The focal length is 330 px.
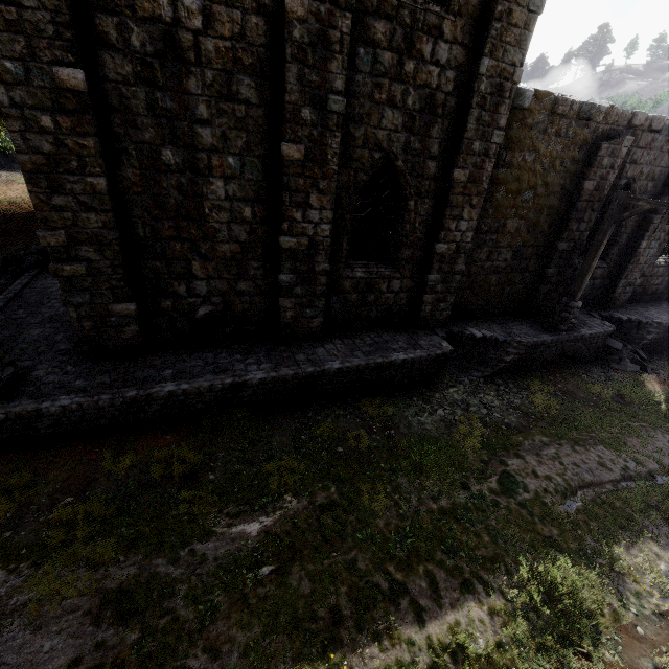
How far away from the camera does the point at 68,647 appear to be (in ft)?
14.0

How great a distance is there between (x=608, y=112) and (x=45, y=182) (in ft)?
48.7

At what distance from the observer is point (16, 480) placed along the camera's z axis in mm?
5973

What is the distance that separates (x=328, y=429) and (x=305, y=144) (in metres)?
6.53

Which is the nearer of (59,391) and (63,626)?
(63,626)

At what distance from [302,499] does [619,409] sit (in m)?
10.4

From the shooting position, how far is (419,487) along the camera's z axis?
705 cm

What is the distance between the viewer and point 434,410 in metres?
9.46

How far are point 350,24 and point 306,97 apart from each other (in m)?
1.53

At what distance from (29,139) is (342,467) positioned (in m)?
8.35

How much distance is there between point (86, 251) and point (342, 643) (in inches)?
329

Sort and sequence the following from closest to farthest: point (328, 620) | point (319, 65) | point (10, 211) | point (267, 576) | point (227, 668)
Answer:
point (227, 668) → point (328, 620) → point (267, 576) → point (319, 65) → point (10, 211)

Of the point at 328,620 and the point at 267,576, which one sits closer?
the point at 328,620

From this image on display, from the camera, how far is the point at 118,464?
21.4ft

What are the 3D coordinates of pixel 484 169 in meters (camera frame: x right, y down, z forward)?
(4.16, -4.56, 9.27)

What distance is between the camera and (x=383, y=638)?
15.6 feet

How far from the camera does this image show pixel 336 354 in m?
9.49

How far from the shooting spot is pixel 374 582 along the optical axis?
5395 millimetres

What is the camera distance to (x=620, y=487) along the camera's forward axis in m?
7.86

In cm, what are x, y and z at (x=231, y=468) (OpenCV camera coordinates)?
(-213, 278, 693)

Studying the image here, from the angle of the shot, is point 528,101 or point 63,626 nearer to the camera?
point 63,626

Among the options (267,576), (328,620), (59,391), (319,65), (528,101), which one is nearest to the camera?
(328,620)

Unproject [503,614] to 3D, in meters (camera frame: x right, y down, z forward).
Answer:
(2.65, 4.38, 5.24)
